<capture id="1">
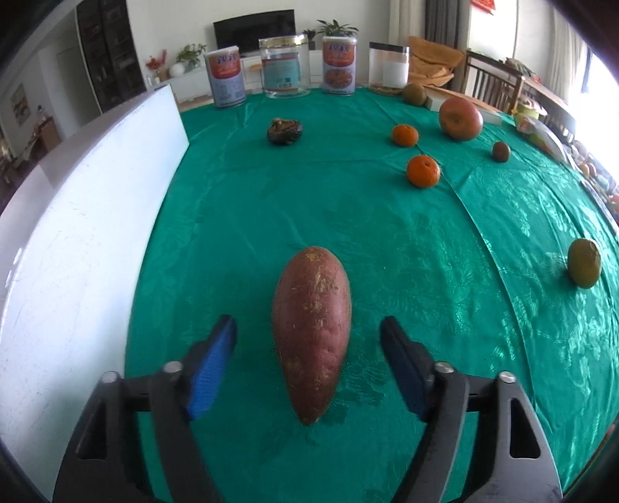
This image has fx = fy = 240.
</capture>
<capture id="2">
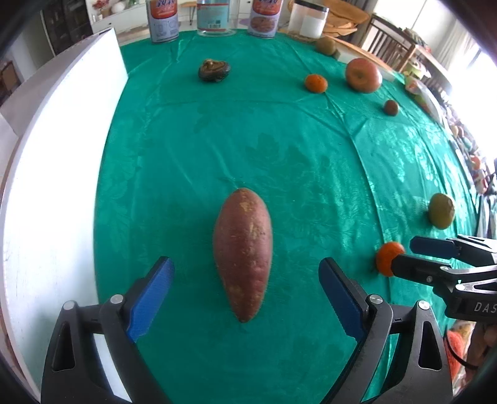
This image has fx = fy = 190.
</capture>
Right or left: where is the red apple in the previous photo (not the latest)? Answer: right
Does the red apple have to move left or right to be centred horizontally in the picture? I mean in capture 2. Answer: left
